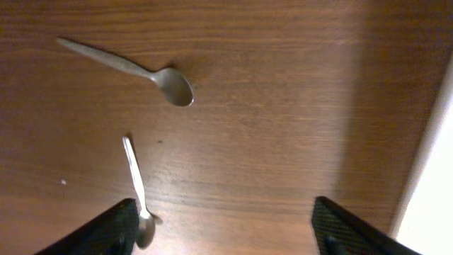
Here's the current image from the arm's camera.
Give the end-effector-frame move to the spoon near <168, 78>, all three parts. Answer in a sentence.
To touch the spoon near <168, 78>, the robot must shift its gripper 4.9 cm to the left, 2.4 cm up and 12.2 cm forward.
